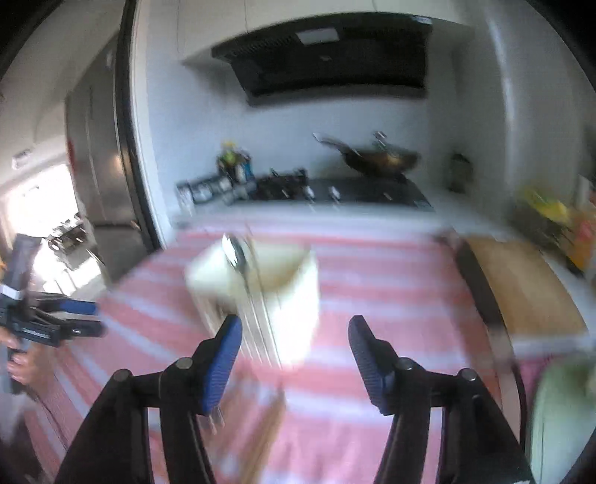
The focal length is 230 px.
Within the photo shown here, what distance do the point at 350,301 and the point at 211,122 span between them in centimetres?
115.3

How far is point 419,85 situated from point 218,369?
3.806ft

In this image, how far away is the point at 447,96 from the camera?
71.6cm

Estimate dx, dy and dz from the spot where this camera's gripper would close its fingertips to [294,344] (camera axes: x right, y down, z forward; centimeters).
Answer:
(-0.1, 7.7, 15.4)

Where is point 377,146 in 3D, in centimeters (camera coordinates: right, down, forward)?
(30.8, -41.2, 74.3)

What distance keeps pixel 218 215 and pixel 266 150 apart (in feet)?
2.08

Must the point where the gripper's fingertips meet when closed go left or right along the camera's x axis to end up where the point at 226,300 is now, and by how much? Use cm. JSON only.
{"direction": "left", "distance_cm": 8.0}

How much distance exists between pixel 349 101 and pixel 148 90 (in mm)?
929

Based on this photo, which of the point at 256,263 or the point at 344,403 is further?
the point at 256,263

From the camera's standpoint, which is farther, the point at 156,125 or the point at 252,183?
the point at 252,183

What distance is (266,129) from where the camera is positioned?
3.678 feet

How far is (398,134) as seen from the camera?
927 millimetres

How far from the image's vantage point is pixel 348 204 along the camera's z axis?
69.8 cm

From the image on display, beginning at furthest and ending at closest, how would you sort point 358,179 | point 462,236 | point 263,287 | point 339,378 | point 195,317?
point 358,179 > point 462,236 > point 195,317 > point 263,287 > point 339,378

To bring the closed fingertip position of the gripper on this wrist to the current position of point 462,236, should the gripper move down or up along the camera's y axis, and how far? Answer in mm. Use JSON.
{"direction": "up", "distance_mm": 86}

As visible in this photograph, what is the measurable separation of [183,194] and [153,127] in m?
0.34

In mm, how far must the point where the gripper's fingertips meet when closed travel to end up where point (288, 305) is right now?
121

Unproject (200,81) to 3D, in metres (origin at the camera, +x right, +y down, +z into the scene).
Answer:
(-0.486, -0.909, 0.852)

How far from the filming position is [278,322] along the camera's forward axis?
0.25 metres

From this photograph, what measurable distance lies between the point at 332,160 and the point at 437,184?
563 millimetres

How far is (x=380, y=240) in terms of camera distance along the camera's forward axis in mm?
576

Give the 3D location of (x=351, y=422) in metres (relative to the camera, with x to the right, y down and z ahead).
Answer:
(0.066, 0.191, 0.208)

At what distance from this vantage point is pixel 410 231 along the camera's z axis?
1.885 ft

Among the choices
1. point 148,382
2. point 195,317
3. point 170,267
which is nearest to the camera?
point 148,382

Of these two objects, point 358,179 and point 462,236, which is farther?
point 358,179

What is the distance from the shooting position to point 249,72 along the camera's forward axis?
81.6cm

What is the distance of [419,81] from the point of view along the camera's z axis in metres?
0.66
